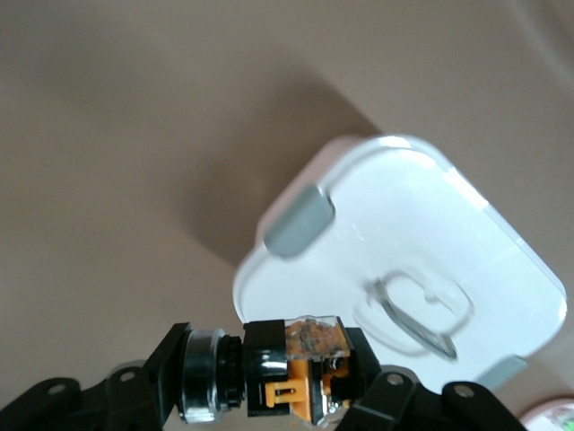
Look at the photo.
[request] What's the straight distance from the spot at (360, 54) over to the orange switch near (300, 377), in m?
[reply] 0.357 m
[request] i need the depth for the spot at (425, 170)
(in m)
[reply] 0.276 m
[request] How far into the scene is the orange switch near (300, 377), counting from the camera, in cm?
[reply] 12.5 cm
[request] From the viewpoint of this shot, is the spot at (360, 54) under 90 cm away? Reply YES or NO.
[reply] YES
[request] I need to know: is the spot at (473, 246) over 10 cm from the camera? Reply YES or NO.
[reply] YES
